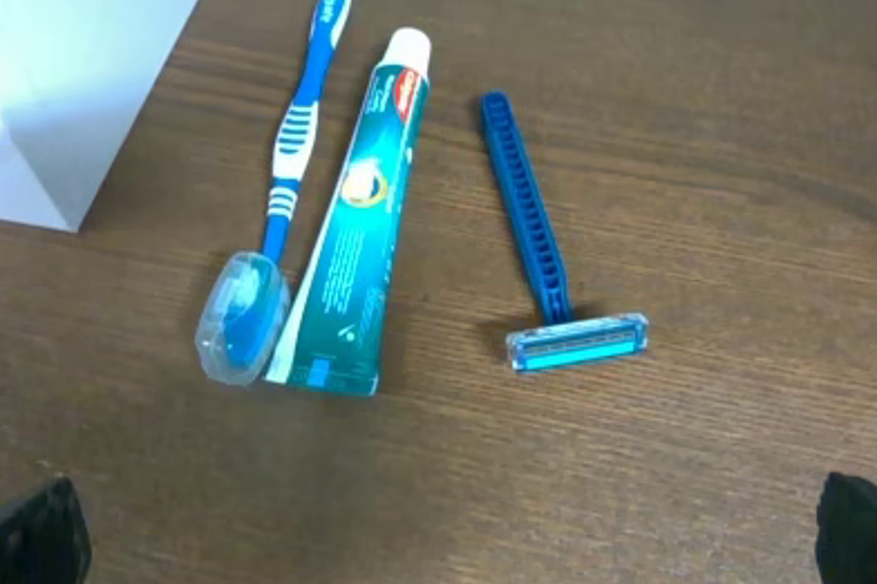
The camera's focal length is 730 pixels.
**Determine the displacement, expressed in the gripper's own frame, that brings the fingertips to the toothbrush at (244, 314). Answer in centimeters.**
5.6 centimetres to the left, 3.3 centimetres down, 11.4 centimetres forward

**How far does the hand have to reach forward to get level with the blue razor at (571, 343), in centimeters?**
Around 11.7 centimetres

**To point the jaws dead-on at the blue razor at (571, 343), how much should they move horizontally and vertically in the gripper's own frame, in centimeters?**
4.1 centimetres to the right, 4.4 centimetres down

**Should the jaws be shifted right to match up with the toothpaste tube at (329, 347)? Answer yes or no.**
No

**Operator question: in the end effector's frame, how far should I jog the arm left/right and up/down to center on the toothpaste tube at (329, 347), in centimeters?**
3.2 centimetres to the left, 4.6 centimetres down

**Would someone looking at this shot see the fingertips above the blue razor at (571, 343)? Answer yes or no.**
No

